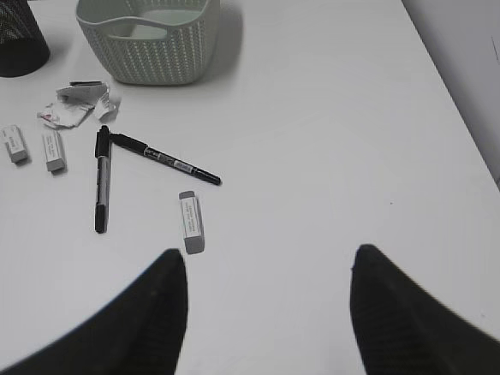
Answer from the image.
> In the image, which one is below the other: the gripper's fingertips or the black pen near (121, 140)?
In the image, the gripper's fingertips are below the black pen near (121, 140).
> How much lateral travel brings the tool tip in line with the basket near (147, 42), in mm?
Should be 128 mm to the left.
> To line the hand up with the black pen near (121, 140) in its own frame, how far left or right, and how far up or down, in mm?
The gripper should go 158 mm to the left and 69 mm down.
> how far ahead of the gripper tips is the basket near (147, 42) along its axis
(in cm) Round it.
About 39 cm, forward only.
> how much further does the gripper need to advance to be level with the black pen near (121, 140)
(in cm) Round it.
35 cm from the fingertips.
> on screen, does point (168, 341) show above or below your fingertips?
In the 2D image, point (168, 341) is below the fingertips.
